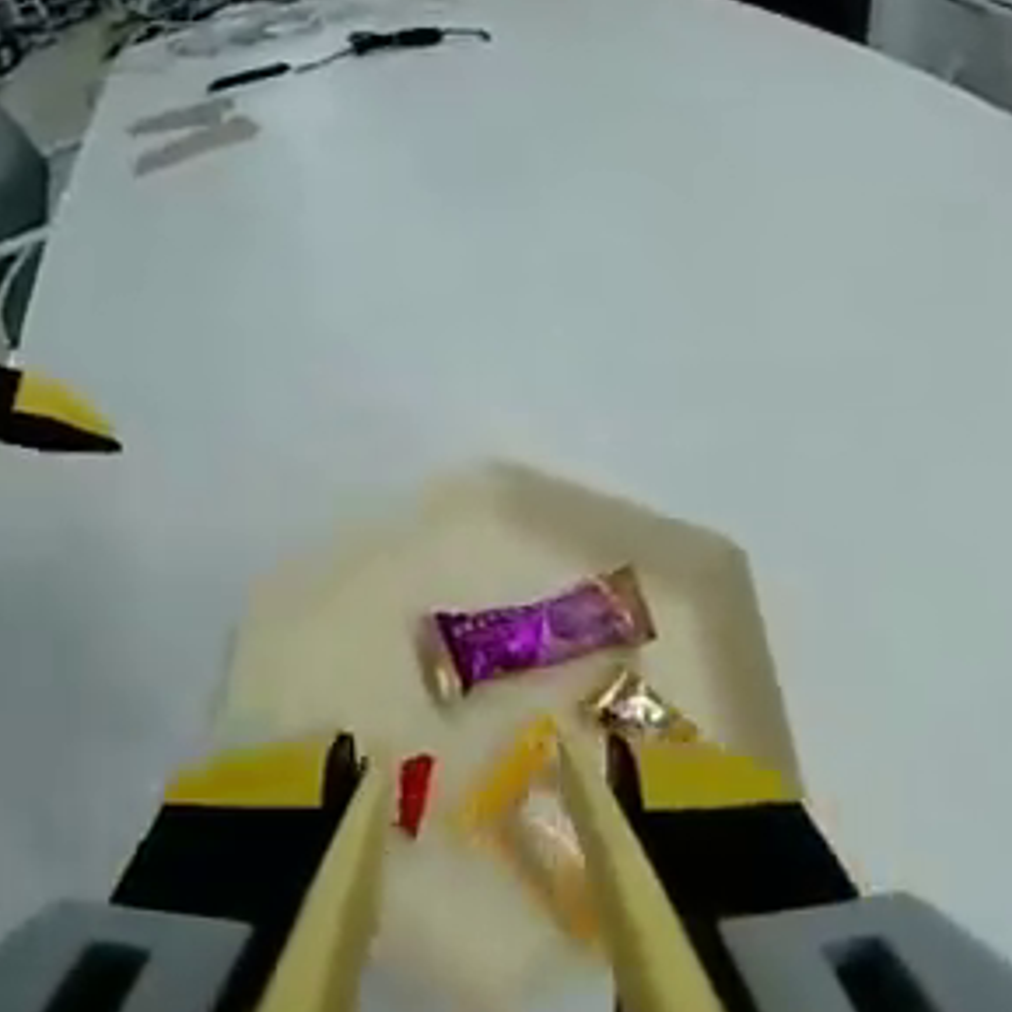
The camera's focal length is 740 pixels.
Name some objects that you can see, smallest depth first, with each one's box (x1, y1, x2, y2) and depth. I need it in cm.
- gold wrapped candy: [455, 714, 599, 945], 21.8 cm
- small red object: [396, 753, 434, 840], 23.9 cm
- gold wrapped candy: [581, 665, 700, 742], 25.7 cm
- purple candy bar: [431, 567, 655, 700], 27.0 cm

